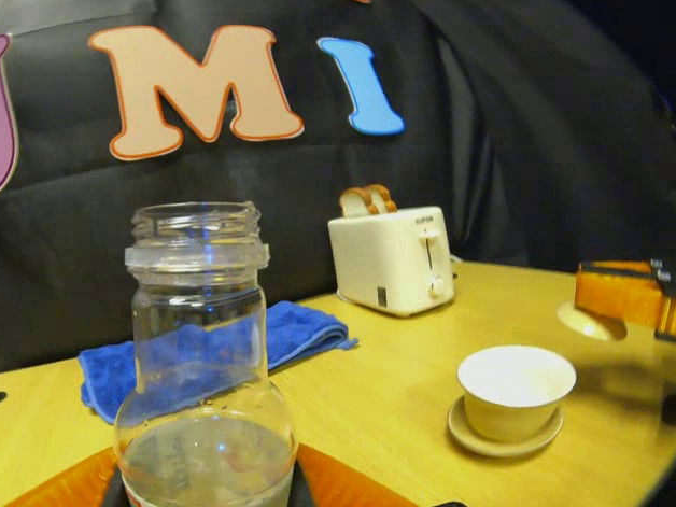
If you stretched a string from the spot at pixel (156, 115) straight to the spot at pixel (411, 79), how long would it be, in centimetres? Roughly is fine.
I get 57 centimetres.
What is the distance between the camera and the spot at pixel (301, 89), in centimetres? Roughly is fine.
The spot at pixel (301, 89) sits about 58 centimetres away.
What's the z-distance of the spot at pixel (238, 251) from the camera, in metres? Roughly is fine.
0.08 metres, roughly.
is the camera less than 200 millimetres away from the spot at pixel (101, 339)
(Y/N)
N.
